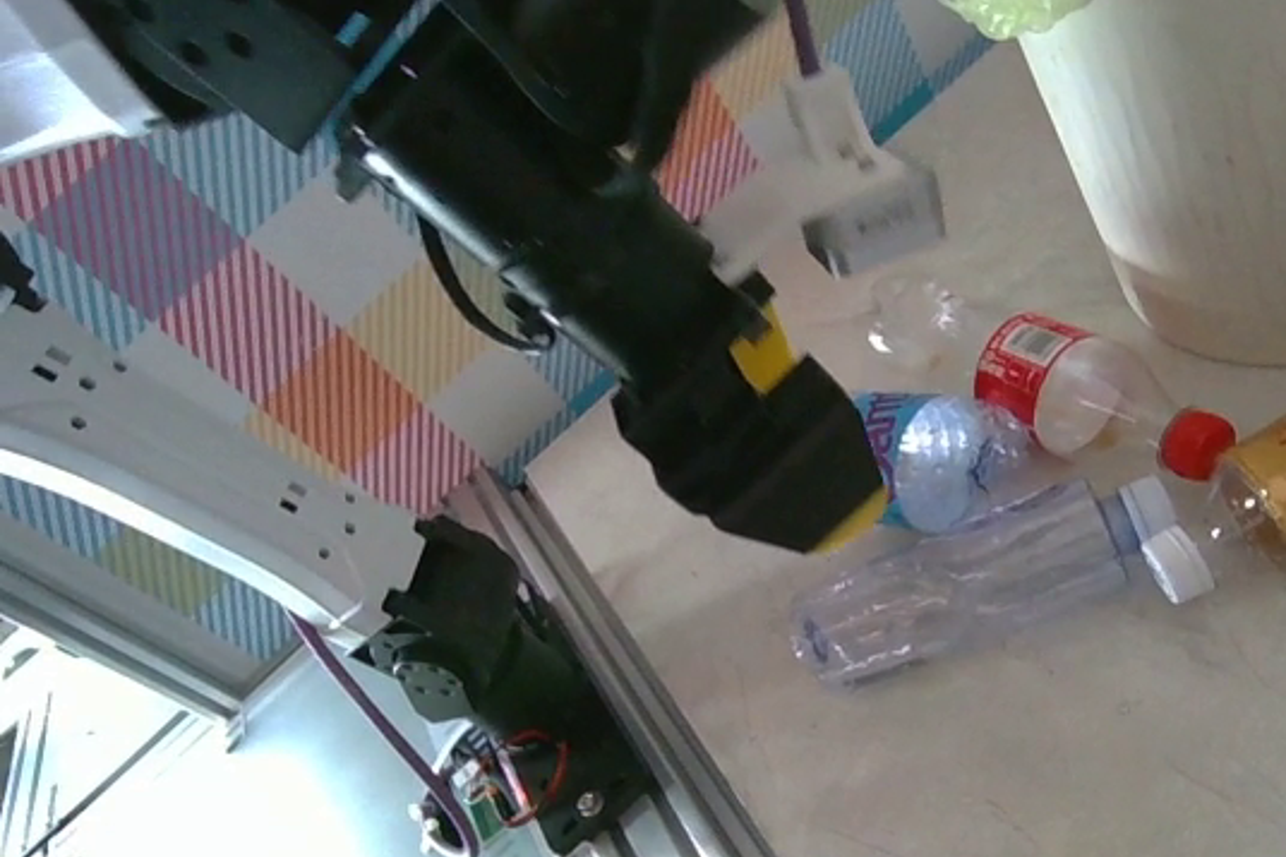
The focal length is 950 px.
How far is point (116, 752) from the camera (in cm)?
87.0
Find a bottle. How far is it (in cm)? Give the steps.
Location: (1085, 394)
Endpoints: (1029, 428), (1069, 328)
Size in pixels = √((1069 − 1029)² + (428 − 328)²) = 108 px
True size ≈ 5.2 cm
Depth = focal length × true size / size in pixels = 950 × 5.2 / 108 = 45.7 cm
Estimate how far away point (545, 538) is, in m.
0.710
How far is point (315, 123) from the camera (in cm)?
24.6
